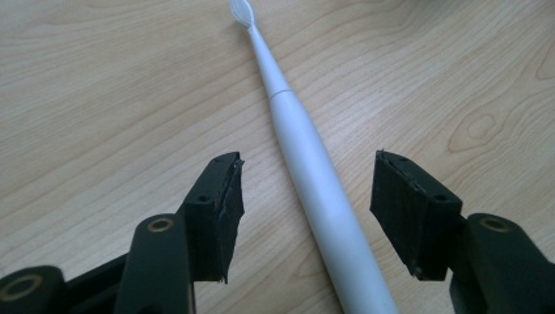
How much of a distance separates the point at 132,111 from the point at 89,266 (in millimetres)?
93

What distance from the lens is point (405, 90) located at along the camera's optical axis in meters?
0.20

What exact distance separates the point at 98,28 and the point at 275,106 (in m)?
0.14

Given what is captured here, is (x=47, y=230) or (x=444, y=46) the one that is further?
(x=444, y=46)

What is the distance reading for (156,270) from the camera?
0.05 meters

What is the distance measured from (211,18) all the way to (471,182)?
0.21m

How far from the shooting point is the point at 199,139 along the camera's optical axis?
0.18m

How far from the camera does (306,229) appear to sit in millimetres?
165

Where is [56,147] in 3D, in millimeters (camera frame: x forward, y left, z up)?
(171, 134, 6)

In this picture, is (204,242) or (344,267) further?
(344,267)

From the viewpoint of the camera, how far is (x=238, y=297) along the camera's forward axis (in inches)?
5.98

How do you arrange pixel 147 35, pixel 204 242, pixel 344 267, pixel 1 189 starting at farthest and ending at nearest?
1. pixel 147 35
2. pixel 1 189
3. pixel 344 267
4. pixel 204 242

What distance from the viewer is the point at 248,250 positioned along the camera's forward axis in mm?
159

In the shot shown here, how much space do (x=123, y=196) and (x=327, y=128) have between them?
13.1 centimetres

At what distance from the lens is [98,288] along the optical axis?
6.2 cm

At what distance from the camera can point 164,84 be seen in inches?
7.40

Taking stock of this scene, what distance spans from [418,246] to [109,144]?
0.572 feet

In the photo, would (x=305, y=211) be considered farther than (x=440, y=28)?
No

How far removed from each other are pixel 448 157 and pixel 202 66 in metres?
0.17

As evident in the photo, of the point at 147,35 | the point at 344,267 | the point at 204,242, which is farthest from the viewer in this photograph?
the point at 147,35

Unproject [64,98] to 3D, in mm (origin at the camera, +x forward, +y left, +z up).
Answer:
(181, 137, 38)

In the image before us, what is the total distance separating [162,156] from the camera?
17.3cm

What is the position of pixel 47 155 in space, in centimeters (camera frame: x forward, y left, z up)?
(16.9, 13.8, 0.1)
